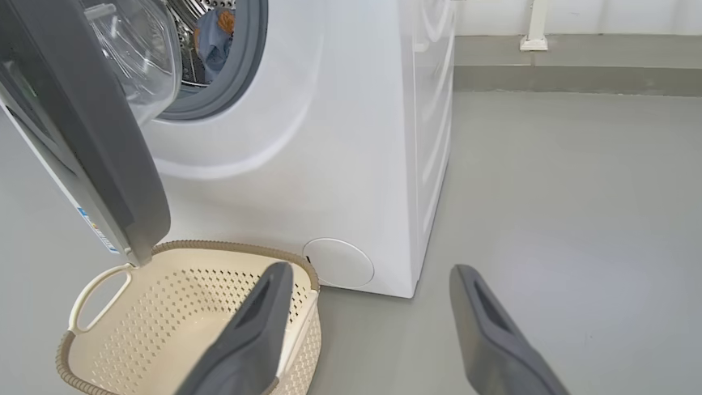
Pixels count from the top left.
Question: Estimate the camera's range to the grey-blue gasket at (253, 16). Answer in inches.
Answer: about 14.7 inches

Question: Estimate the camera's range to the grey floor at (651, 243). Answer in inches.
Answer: about 23.4 inches

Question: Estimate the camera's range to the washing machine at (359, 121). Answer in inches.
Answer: about 15.5 inches

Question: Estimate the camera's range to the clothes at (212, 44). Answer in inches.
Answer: about 21.0 inches

